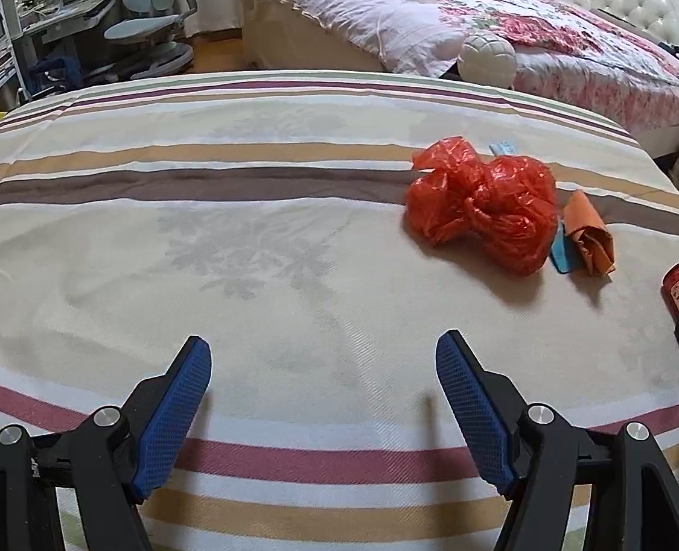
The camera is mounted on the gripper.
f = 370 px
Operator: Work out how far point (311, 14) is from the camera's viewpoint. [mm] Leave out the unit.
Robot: 773
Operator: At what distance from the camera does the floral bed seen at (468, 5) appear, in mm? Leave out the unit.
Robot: 584
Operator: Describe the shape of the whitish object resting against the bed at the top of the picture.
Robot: Round, like a ball
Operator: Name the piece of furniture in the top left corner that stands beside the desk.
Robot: A desk chair
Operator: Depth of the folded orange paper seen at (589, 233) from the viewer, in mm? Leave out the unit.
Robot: 154
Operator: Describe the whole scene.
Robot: A gripper with two blue-padded black fingers is held over a table covered by a cream cloth with maroon, tan and brown stripes. A crumpled red plastic bag lies on the cloth next to a folded orange item and some light blue pieces, with part of a red object at the right edge. Behind the table are a bed with floral bedding, a pale ball and a desk chair.
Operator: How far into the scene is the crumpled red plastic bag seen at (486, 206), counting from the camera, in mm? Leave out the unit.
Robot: 149
